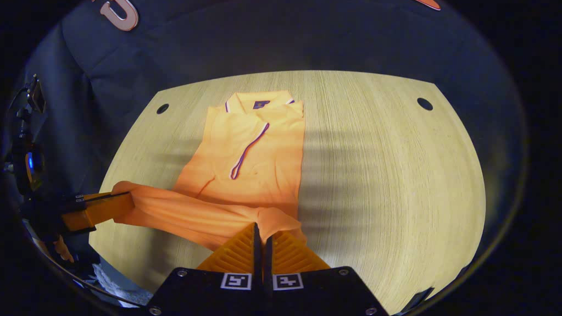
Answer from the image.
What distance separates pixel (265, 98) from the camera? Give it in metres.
0.423m

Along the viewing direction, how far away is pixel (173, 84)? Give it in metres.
0.543m

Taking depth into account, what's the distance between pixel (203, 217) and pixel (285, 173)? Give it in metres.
0.160m

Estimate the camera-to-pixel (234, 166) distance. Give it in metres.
0.298m

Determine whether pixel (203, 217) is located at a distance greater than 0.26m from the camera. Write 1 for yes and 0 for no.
0

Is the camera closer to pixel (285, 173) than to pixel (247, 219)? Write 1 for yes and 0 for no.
0

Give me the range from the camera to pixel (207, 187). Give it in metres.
0.288m

